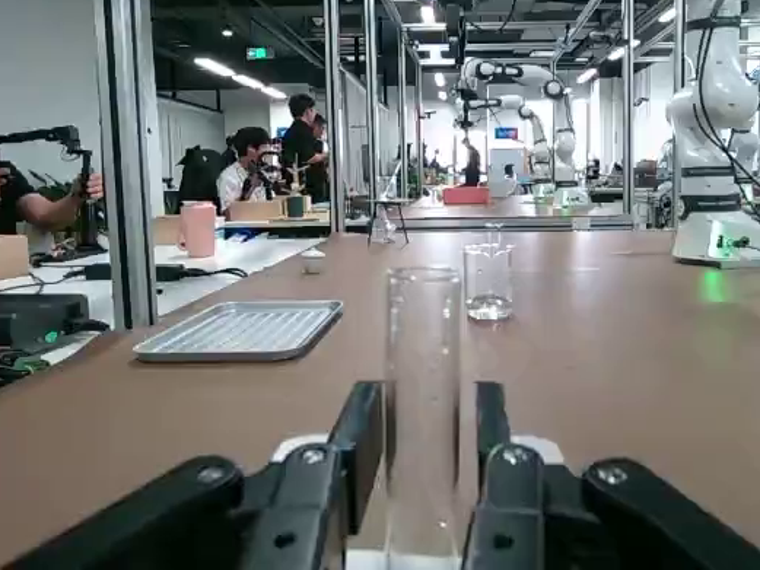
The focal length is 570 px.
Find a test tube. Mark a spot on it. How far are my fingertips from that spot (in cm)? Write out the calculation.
Where the fingertips would meet: pixel (432, 411), depth ≈ 15.6 cm
Test tube: pixel (423, 411), depth ≈ 13.3 cm
Forward = object depth - fingertip depth = 13.3 - 15.6 = -2.3 cm
Right of the fingertips ≈ -0.1 cm
Down from the fingertips ≈ -0.7 cm
Straight-line distance = √(forward² + right² + down²) = √((-2.3)² + (-0.1)² + (-0.7)²) = 2.4 cm
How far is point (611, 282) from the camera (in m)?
1.02
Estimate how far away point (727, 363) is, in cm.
58.9
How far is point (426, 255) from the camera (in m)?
1.40
